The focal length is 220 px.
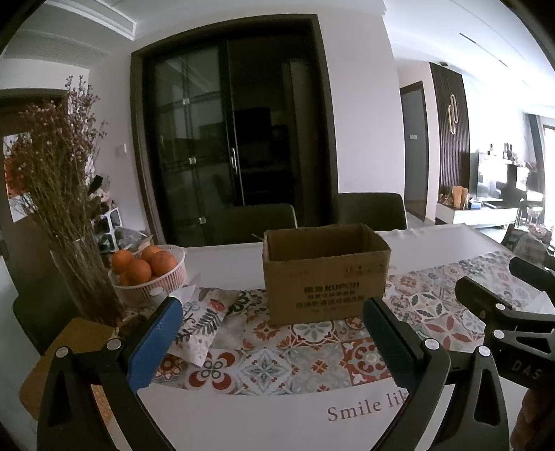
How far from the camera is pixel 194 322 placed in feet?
1.141

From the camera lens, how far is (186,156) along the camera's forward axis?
5.177 feet

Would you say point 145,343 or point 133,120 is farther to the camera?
point 133,120

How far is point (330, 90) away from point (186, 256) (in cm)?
140.9

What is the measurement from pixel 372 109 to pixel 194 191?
1536 mm

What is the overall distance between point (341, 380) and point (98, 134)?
2.257 meters

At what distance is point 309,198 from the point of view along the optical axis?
1.823 metres

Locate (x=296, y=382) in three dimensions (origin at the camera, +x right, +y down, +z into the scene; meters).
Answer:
(0.031, 0.244, 0.278)

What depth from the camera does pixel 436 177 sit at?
2.315 meters

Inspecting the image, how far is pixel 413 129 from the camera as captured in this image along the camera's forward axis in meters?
2.725

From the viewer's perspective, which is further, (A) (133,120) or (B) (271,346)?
(A) (133,120)

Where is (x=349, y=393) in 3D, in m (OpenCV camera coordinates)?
(0.111, 0.250, 0.243)

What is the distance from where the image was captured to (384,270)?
361 millimetres

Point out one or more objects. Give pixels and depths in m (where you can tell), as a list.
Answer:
- cork mat (39, 382)
- open-topped brown cardboard box (325, 279): 0.364 m
- patterned table runner (293, 357): 0.327 m
- patterned tissue pouch (204, 322): 0.361 m

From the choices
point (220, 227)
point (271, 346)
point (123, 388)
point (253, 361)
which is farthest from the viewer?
point (220, 227)

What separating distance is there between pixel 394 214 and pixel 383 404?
88.1cm

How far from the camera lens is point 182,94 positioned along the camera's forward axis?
4.579 feet

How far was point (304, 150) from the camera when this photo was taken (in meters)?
1.692
